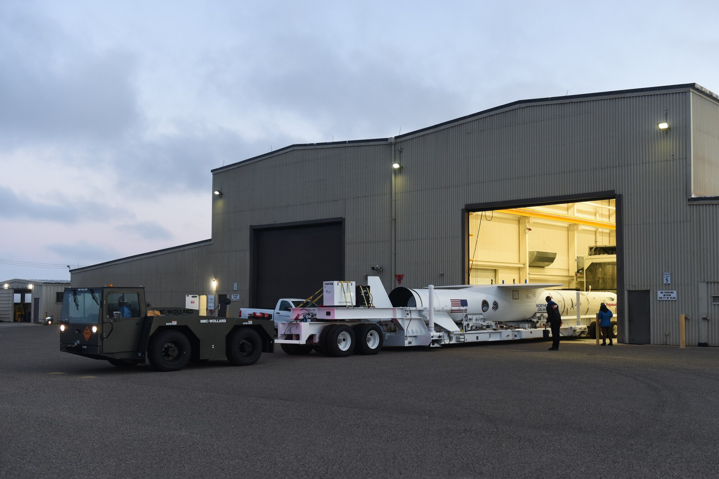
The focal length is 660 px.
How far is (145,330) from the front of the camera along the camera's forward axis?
49.9ft

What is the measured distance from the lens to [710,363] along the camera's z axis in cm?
1669

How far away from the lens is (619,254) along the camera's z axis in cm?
2400

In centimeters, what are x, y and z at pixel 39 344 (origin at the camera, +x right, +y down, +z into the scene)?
(-1224, 401, 2506)

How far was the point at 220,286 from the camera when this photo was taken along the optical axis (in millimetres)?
38750

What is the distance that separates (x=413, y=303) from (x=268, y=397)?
11.7 metres

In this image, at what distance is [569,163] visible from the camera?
2522 cm

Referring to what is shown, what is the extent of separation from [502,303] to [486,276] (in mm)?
6271

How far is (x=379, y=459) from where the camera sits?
22.6ft

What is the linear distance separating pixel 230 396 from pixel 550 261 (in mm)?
25799

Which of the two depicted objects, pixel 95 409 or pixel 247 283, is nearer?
pixel 95 409

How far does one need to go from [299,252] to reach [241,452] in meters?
28.1

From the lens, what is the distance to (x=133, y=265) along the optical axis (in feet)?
145

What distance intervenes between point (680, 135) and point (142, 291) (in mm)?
18413

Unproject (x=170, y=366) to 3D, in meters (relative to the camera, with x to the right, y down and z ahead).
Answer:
(-4.45, 2.99, 15.43)

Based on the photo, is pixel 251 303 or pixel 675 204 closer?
pixel 675 204

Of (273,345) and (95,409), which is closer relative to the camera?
(95,409)

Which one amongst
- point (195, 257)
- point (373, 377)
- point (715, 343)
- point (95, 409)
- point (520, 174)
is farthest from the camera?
point (195, 257)

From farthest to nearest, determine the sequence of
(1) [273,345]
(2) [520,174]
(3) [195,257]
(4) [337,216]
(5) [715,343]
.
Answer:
(3) [195,257], (4) [337,216], (2) [520,174], (5) [715,343], (1) [273,345]

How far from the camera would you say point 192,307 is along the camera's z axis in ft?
63.7

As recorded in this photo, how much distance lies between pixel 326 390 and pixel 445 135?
19356 mm

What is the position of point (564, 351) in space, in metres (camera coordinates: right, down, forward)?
(6.51, 3.56, 20.83)

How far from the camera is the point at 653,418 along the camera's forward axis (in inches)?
358
